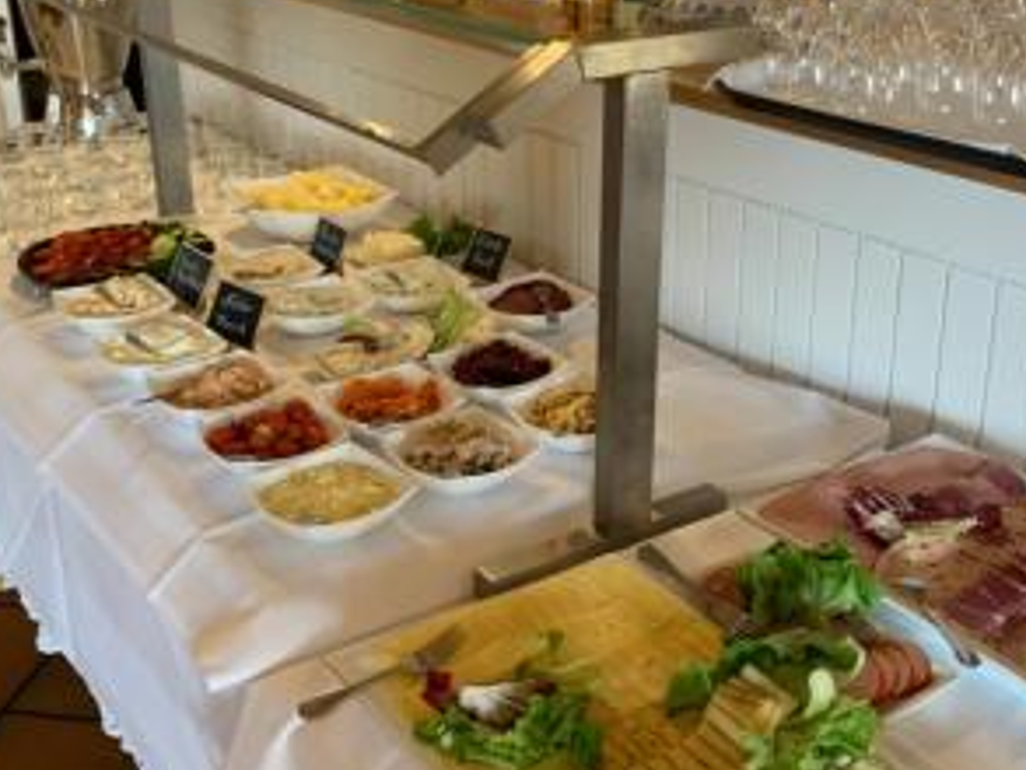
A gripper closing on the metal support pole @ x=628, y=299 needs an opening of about 0.05 m.
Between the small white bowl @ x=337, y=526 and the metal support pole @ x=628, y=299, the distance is 0.30 m.
